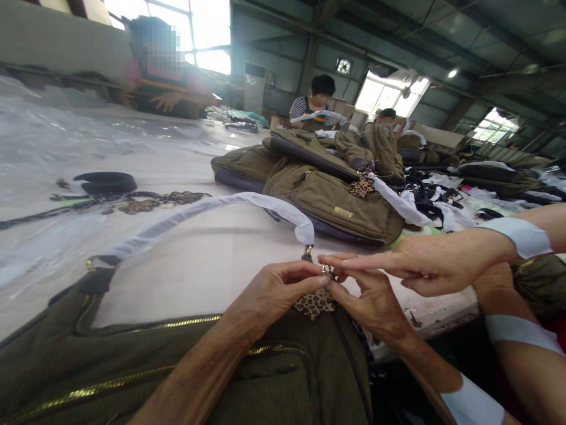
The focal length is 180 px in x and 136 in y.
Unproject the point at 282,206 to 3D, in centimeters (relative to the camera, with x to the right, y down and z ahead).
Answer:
(0.1, -1.4, 33.4)

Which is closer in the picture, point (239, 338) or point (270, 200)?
point (239, 338)

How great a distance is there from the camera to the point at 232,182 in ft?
1.651

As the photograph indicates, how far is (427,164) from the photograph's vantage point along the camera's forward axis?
118.7 centimetres

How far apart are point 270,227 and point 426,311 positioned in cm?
35.6

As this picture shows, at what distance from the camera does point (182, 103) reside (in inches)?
52.25

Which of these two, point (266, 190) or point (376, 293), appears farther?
point (266, 190)

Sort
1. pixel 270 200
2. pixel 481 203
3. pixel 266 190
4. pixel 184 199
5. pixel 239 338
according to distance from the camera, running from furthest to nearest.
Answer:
1. pixel 481 203
2. pixel 184 199
3. pixel 266 190
4. pixel 270 200
5. pixel 239 338

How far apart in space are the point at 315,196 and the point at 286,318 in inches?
10.41

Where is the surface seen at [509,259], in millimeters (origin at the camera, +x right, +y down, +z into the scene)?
(238, 67, 153)

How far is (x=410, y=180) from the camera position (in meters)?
0.703

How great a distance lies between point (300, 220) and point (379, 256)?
16.1cm

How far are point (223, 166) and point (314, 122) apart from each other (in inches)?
50.77

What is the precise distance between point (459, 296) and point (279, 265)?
36.9 centimetres

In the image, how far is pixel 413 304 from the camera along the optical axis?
0.287 metres

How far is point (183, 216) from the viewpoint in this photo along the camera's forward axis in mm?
354

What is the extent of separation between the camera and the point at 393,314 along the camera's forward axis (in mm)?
179

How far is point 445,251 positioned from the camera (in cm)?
16.7

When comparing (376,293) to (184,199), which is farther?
(184,199)

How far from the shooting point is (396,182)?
0.441 m

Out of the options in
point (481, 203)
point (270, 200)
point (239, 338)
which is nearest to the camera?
point (239, 338)

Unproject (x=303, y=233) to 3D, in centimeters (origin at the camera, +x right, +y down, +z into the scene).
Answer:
(3.6, 4.8, 32.0)

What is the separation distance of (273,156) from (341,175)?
0.738 ft
